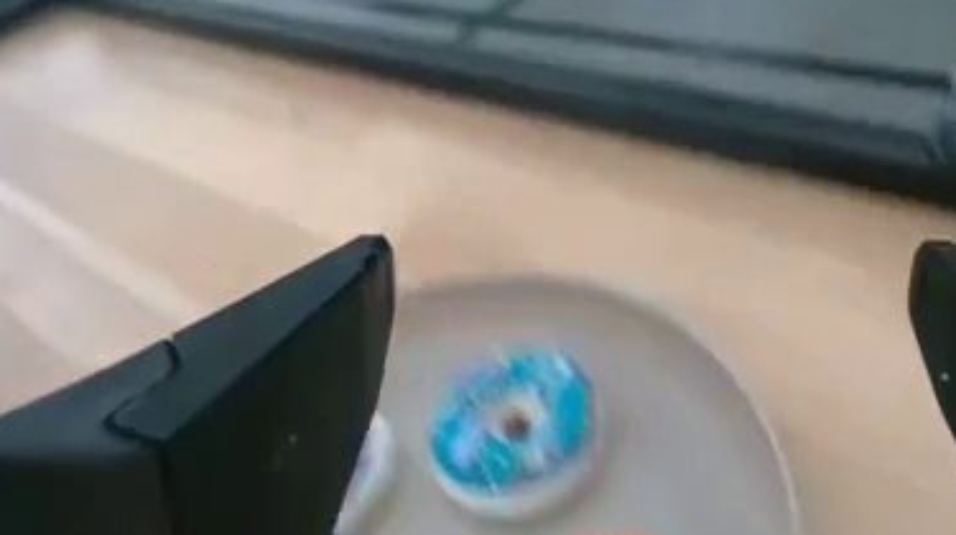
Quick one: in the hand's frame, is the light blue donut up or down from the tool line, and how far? 8.9 cm down.
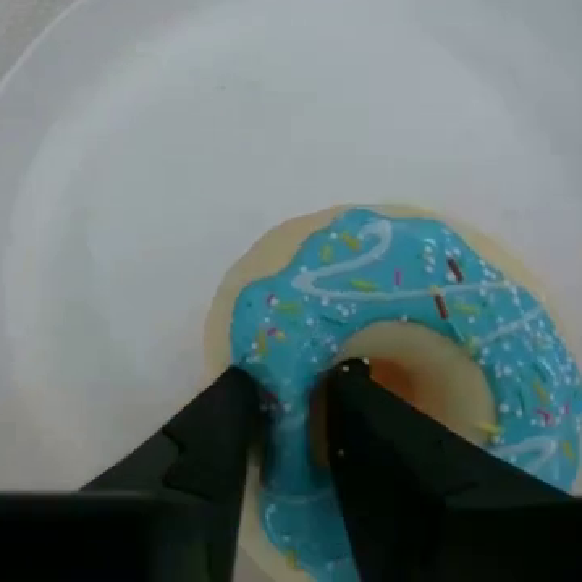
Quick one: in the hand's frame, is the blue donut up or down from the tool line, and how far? 2.5 cm up.
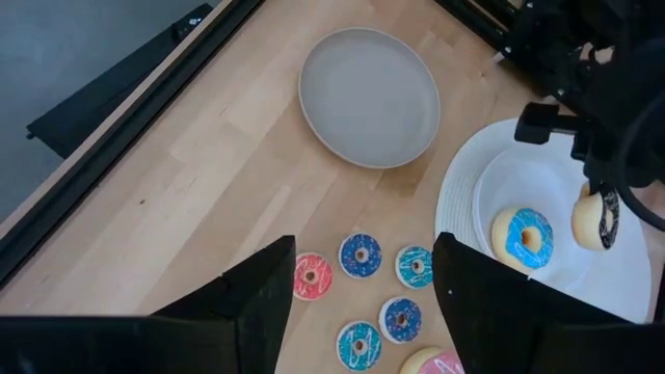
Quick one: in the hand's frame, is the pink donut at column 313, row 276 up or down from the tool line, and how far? 15.1 cm down.
